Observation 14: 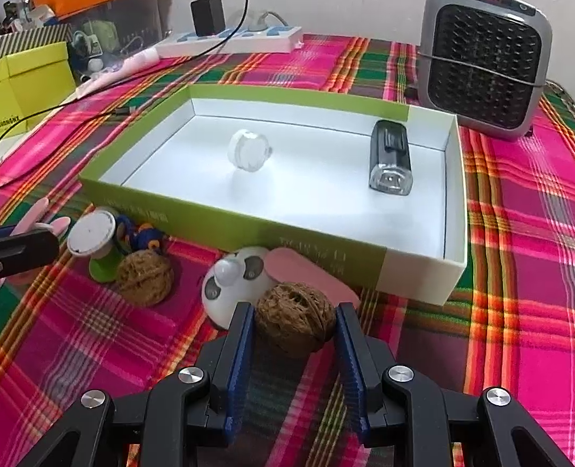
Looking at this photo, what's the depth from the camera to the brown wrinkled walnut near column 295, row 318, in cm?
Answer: 10.7 centimeters
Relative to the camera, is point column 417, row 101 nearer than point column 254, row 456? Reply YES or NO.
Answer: NO
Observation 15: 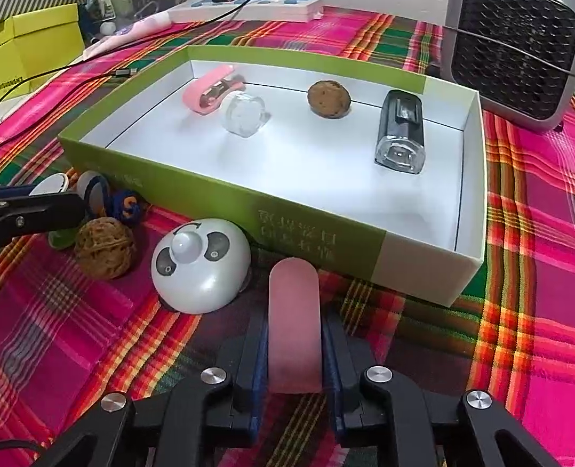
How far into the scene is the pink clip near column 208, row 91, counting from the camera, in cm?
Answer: 21.5 centimeters
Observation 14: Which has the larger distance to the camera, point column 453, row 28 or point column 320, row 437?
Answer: point column 453, row 28
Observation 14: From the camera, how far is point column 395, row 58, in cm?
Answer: 39.8 centimeters
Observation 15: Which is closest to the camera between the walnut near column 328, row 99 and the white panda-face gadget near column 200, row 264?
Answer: the white panda-face gadget
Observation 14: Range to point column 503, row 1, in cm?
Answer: 16.9 centimeters
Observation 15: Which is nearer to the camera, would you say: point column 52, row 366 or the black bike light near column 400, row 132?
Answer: point column 52, row 366
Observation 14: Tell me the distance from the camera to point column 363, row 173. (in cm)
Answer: 22.5 centimeters
